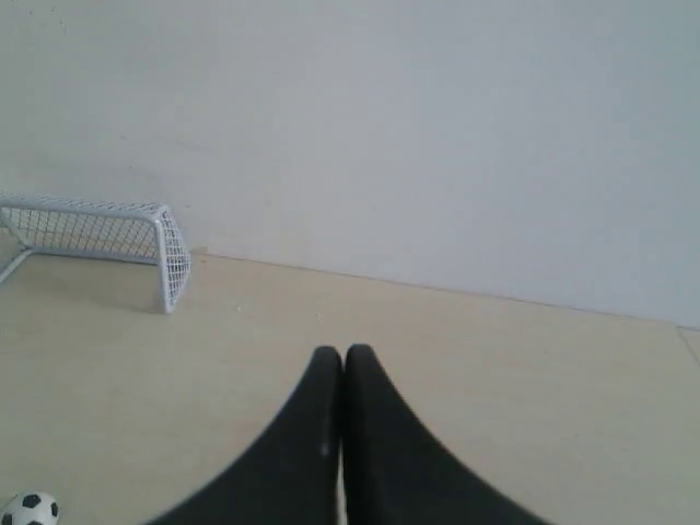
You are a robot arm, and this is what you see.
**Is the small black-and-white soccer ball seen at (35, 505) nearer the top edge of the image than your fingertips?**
No.

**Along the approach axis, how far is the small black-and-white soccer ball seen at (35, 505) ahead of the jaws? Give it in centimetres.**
The small black-and-white soccer ball seen at (35, 505) is 18 centimetres ahead.

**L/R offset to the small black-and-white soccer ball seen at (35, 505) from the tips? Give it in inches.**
Something like 8 inches left.

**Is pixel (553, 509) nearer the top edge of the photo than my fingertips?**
No.

